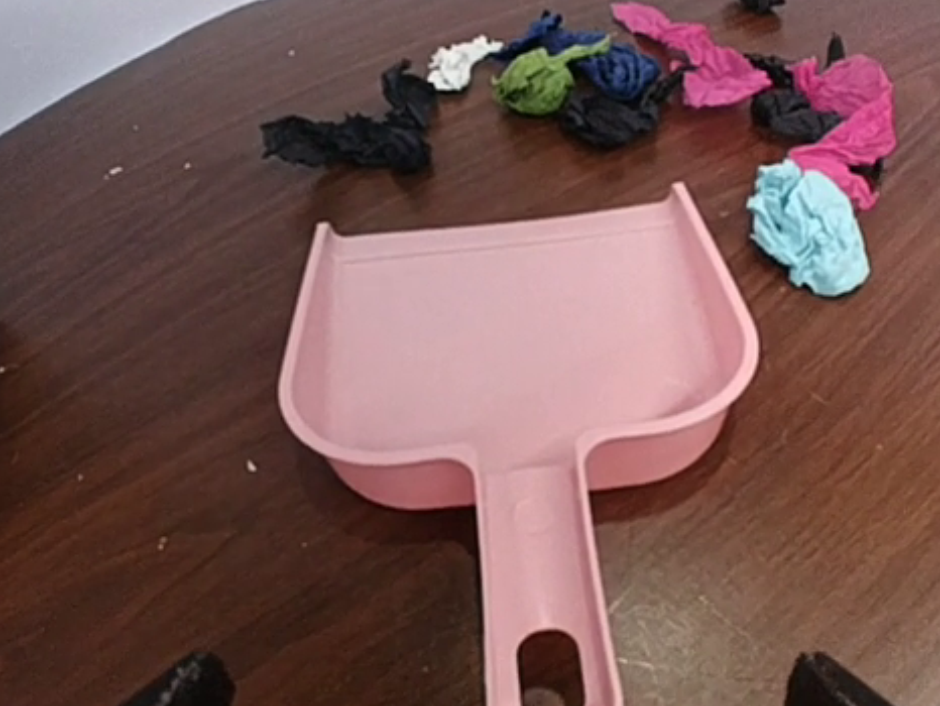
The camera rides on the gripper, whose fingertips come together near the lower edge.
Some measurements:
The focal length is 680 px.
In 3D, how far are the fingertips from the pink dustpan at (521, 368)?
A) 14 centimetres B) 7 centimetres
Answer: A
